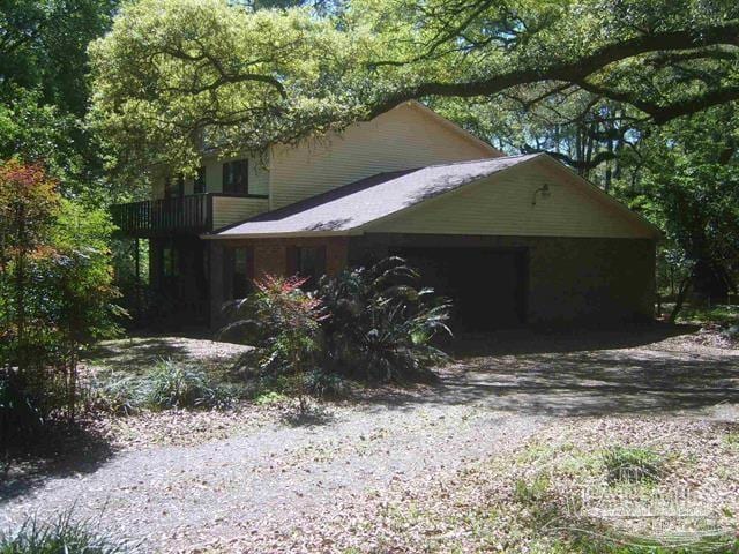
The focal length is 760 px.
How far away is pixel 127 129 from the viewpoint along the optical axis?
19.2 metres

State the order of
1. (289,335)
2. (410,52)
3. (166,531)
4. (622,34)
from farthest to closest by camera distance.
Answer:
1. (410,52)
2. (622,34)
3. (289,335)
4. (166,531)

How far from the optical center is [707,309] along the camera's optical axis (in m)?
24.4

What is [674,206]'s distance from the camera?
70.0ft

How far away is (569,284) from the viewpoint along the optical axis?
22.0 m

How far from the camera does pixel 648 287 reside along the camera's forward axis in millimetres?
23516

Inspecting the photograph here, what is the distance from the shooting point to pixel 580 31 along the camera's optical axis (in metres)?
15.2

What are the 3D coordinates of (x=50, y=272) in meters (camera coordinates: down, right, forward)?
(-0.04, -3.40, 8.05)

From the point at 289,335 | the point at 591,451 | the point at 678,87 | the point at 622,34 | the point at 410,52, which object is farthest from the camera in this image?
the point at 678,87

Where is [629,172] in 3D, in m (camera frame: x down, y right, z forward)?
(-5.28, 13.16, 38.22)

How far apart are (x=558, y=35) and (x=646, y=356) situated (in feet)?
23.6

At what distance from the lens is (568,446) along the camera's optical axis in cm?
783

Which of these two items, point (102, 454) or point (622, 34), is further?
point (622, 34)

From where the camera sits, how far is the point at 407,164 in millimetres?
24625

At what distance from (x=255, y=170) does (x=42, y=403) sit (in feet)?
50.3

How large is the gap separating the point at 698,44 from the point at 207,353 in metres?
11.4

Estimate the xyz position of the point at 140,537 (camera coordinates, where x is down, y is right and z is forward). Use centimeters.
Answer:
(191, -168, 554)

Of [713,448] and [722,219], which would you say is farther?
[722,219]

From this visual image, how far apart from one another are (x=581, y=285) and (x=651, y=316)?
10.0 ft

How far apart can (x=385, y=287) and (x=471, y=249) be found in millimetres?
5504

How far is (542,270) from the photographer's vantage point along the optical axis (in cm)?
2119

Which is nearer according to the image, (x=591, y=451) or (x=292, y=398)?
(x=591, y=451)

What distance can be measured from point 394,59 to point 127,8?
646cm
